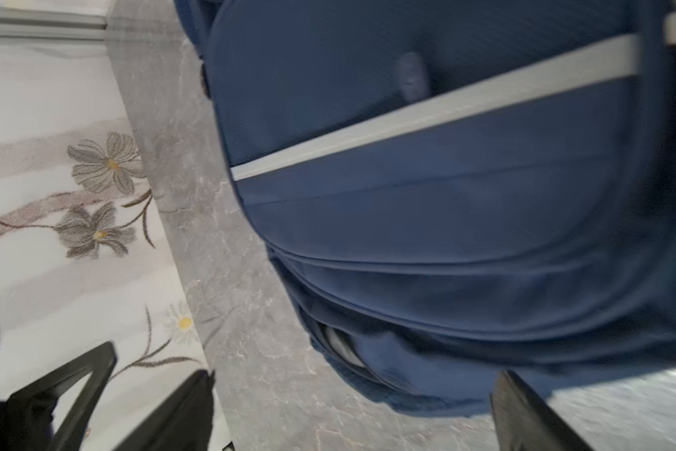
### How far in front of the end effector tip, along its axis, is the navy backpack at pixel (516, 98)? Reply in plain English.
Moving straight along its axis, the tool tip reaches the level of the navy backpack at pixel (516, 98) after 42 millimetres.

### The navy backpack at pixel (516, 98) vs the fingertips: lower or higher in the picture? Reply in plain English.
The navy backpack at pixel (516, 98) is higher in the picture.

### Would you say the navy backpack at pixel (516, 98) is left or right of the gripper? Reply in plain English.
Compared with the jaws, the navy backpack at pixel (516, 98) is off to the right.

